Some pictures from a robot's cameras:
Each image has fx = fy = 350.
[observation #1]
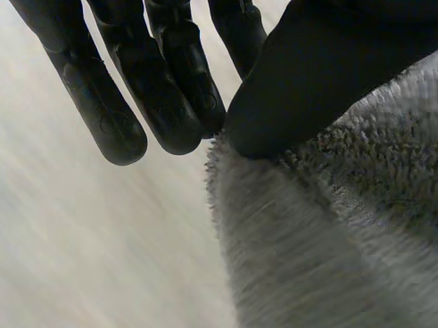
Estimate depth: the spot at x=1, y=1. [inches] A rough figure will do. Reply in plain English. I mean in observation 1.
Depth: 21 in.
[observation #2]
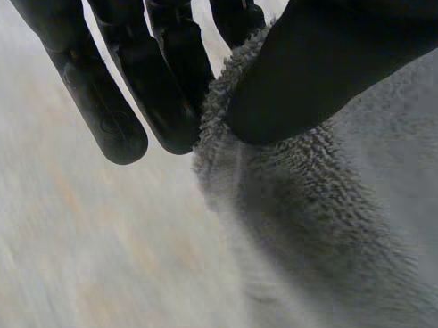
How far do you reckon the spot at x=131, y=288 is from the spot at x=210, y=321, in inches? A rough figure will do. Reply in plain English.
About 5 in.
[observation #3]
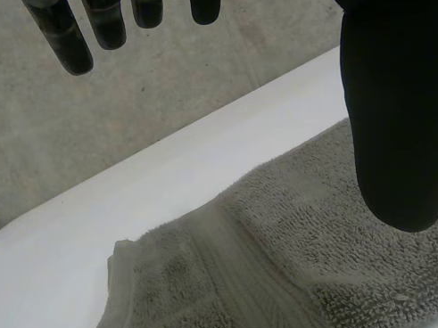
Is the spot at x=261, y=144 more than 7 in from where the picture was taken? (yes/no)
yes
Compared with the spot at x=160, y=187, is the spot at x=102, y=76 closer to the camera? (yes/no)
no
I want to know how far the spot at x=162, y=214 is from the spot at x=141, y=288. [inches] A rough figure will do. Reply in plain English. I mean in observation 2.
Roughly 4 in.
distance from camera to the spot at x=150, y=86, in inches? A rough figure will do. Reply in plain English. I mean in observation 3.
It's about 26 in away.
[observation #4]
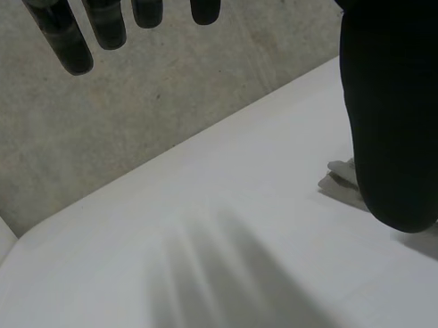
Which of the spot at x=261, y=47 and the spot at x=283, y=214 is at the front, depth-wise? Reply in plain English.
I'd say the spot at x=283, y=214.
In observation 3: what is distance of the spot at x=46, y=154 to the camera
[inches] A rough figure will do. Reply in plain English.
Roughly 25 in from the viewpoint.
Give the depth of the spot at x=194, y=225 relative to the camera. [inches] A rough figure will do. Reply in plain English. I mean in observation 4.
Roughly 14 in from the viewpoint.
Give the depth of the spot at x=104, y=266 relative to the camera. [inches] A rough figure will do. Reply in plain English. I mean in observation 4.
I'd estimate 14 in.
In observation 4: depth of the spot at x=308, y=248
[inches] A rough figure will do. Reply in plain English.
10 in from the camera.
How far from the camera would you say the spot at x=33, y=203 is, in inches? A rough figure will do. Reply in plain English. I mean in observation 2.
21 in from the camera.
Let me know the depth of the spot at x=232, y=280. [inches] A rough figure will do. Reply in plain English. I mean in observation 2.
The depth is 20 in.
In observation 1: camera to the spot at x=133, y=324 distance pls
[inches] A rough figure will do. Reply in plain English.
It's about 19 in away.
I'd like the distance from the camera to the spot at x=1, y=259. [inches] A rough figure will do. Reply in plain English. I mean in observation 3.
About 19 in.
